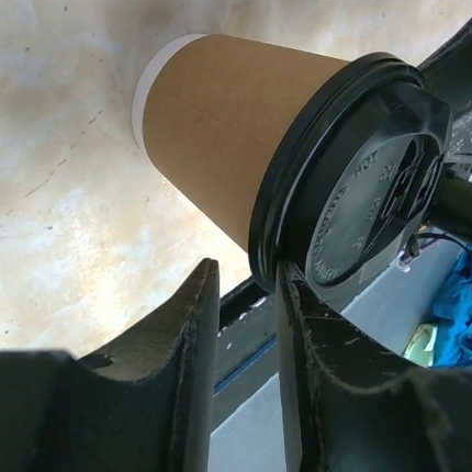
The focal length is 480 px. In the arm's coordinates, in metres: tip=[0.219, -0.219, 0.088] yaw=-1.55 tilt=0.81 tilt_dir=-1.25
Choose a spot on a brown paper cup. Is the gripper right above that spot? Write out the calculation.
Brown paper cup: at (225, 87)
Going straight down, the gripper lands at: (244, 270)
Gap right in the image ≈ 0.027 m (as if seen from straight overhead; perspective puts the point's pixel left of the landing spot)
Gap up in the image ≈ 0.042 m
Image right, in the arm's axes = (cos(yaw), sin(yaw)) = (cos(-1.55), sin(-1.55)) = (0.021, -1.000)
Image up, in the arm's axes = (-sin(yaw), cos(yaw)) = (1.000, 0.021)
Move = gap right × image right + gap up × image up = 0.027 × (0.021, -1.000) + 0.042 × (1.000, 0.021) = (0.043, -0.026) m
New position = tip + move = (0.219, -0.219) + (0.043, -0.026) = (0.262, -0.245) m
Distance to move = √(0.043² + (-0.026)²) = 0.050 m
Lined up (within 0.02 m)? 0.050 ≥ 0.02, so no
